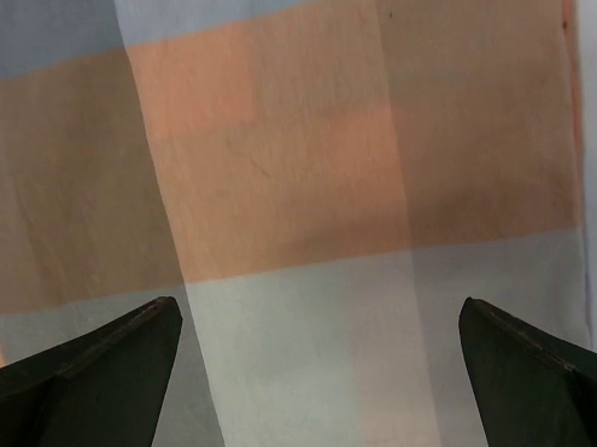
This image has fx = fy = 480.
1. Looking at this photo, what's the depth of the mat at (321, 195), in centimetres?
Close to 20.0 centimetres.
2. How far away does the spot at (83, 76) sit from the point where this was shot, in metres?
0.209 metres, roughly.
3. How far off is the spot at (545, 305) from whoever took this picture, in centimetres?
Close to 19.2 centimetres.
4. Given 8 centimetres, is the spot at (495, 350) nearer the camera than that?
no
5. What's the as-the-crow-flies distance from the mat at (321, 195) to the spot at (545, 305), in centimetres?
10.4 centimetres
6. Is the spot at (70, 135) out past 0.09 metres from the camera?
yes
